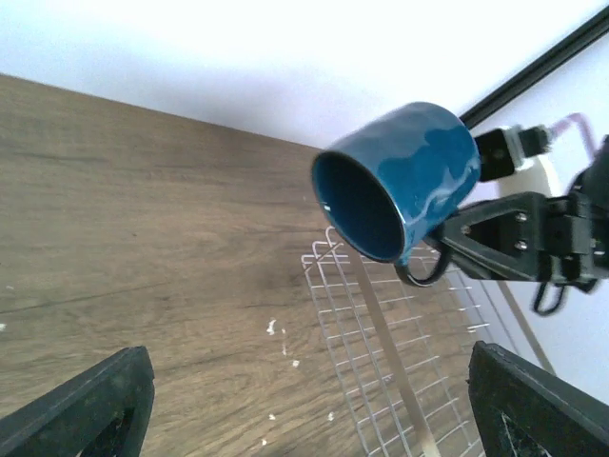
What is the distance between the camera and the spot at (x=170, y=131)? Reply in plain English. Looking through the camera, the spot at (x=170, y=131) is about 44.5 cm away.
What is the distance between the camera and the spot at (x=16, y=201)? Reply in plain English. Looking through the camera, the spot at (x=16, y=201) is about 29.0 cm away.
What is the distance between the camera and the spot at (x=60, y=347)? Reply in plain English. Looking through the camera, the spot at (x=60, y=347) is about 26.1 cm away.
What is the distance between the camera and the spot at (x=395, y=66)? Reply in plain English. Looking through the camera, the spot at (x=395, y=66) is about 54.9 cm away.
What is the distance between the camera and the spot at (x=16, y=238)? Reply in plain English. Looking through the camera, the spot at (x=16, y=238) is about 27.7 cm away.
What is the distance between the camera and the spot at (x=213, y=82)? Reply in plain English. Looking through the camera, the spot at (x=213, y=82) is about 44.7 cm away.
